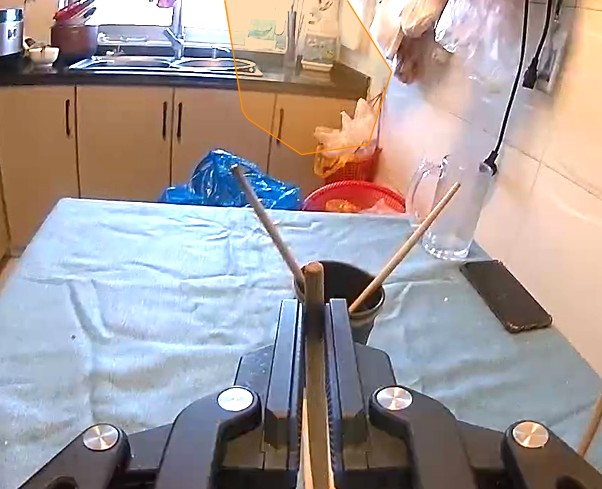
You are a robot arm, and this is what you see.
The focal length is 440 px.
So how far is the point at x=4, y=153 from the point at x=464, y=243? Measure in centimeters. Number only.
162.5
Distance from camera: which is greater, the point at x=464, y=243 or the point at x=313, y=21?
point at x=313, y=21
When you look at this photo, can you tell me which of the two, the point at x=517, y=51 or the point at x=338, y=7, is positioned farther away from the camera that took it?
point at x=338, y=7
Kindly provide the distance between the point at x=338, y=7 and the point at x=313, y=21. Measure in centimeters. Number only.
13.3
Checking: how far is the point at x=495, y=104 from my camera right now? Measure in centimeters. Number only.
83.2
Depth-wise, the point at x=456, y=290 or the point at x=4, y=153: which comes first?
point at x=456, y=290
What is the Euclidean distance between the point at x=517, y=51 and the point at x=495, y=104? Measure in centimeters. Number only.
13.4
